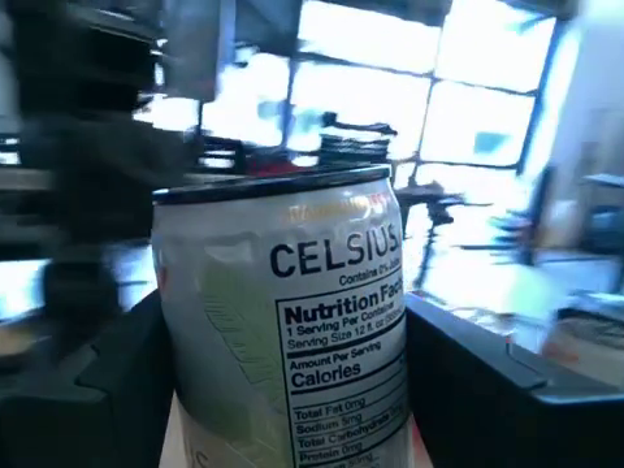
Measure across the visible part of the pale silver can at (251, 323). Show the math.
Actual span ≈ 4.6 cm
Opposite edges: (168, 327), (404, 316)
Apparent span = √((404 − 168)² + (327 − 316)²) = 236 px
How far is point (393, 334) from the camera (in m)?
0.080
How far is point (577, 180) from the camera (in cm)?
383.4
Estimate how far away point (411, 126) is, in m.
3.562
